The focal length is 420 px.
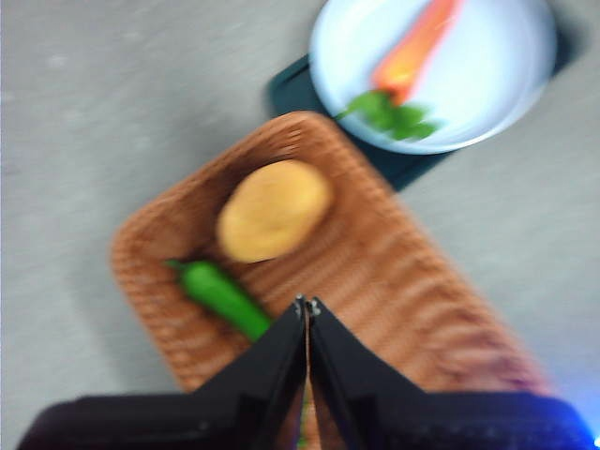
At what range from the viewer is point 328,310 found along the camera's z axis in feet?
0.386

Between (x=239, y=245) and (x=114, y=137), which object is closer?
(x=239, y=245)

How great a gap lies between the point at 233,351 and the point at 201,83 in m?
0.258

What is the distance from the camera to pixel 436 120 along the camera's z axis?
1.274 feet

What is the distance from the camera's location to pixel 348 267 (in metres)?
0.353

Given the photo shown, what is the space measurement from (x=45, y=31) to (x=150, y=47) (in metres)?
0.125

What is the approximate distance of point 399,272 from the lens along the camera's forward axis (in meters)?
0.329

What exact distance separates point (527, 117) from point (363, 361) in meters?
0.369

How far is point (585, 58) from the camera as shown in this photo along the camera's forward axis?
392mm

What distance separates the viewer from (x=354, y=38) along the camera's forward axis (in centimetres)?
41.6

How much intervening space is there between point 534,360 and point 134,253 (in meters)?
0.320

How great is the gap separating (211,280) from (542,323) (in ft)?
0.865

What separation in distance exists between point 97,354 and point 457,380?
0.296 meters

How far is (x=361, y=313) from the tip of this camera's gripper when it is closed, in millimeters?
220

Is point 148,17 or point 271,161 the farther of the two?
point 148,17

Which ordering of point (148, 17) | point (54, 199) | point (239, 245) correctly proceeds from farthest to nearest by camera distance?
1. point (148, 17)
2. point (54, 199)
3. point (239, 245)

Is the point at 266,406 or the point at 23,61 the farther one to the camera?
the point at 23,61

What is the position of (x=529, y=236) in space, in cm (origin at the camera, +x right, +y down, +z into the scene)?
(18.5, 0.9, 35.8)

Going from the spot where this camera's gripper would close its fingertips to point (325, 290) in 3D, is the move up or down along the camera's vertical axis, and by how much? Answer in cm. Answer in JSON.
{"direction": "down", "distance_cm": 2.6}

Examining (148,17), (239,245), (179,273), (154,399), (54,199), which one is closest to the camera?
(154,399)

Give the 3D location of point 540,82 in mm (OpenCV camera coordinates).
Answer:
(212, -131, 390)

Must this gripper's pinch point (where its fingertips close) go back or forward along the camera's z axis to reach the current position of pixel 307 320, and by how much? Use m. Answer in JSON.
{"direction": "back", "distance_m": 0.018}

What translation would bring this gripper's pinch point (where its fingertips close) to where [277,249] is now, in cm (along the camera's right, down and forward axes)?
(-2.2, -0.9, 18.8)

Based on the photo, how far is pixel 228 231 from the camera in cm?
31.8

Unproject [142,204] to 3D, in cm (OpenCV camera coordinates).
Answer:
(-15.2, -1.9, 39.4)

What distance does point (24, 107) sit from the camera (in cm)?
43.5

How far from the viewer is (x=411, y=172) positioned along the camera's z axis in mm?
380
